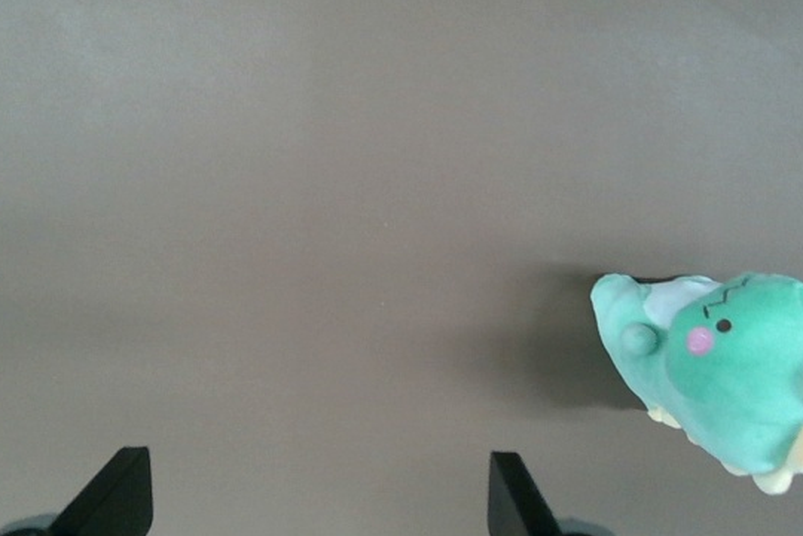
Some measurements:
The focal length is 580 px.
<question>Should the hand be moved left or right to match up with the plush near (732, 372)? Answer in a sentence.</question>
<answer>The answer is right.</answer>
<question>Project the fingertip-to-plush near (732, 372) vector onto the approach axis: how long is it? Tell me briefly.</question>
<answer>16.7 cm more.</answer>
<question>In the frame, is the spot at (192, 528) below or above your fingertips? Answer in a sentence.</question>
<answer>In the frame, the spot at (192, 528) is below the fingertips.</answer>
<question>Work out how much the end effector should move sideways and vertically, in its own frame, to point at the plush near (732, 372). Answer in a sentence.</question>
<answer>It's 22.9 cm to the right and 2.9 cm down in the gripper's frame.</answer>
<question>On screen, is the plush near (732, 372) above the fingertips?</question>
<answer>Yes.</answer>
